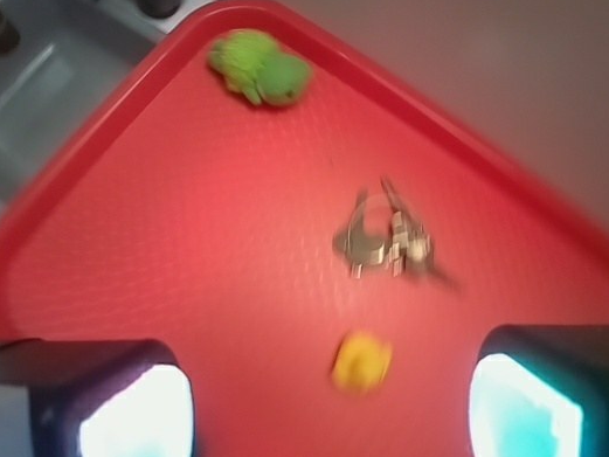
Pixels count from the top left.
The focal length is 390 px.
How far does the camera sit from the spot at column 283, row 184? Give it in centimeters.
That's 27.2 cm.
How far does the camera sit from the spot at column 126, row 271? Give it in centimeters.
That's 24.8 cm.
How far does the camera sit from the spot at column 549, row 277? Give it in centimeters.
That's 27.8 cm.
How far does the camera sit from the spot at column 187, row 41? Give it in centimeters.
That's 28.3 cm.
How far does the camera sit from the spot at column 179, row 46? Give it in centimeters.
That's 28.0 cm.
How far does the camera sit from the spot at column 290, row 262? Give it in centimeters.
That's 26.0 cm.
